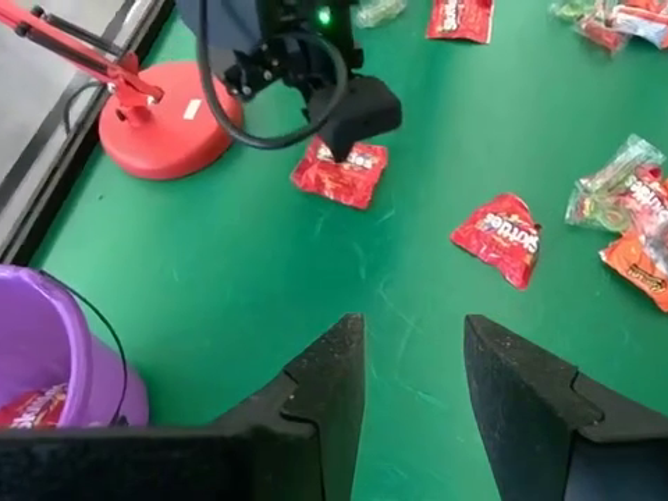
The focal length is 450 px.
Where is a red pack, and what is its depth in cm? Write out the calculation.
Location: (497, 235)
Endpoints: (474, 212), (537, 256)
Apparent size = √((537 − 474)² + (256 − 212)²) = 77 px
Physical size ≈ 6.9 cm
Depth = focal length × physical size ÷ apparent size = 450 × 6.9 ÷ 77 = 40.3 cm
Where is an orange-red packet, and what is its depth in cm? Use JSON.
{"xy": [626, 256], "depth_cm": 37.3}
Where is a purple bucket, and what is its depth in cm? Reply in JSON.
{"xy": [14, 345], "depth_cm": 32.5}
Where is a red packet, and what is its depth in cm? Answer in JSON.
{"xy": [32, 411], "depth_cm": 31.2}
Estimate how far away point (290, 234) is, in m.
0.425
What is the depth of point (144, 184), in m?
0.463
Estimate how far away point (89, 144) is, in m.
0.482
